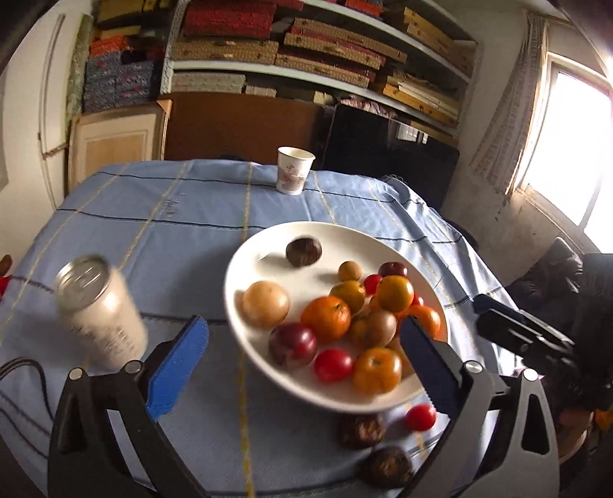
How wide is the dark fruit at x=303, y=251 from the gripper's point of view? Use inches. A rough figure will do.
2 inches

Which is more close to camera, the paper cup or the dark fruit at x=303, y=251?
The dark fruit

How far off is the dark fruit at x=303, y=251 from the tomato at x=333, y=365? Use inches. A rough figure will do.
6 inches

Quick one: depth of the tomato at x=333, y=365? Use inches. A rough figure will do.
7 inches

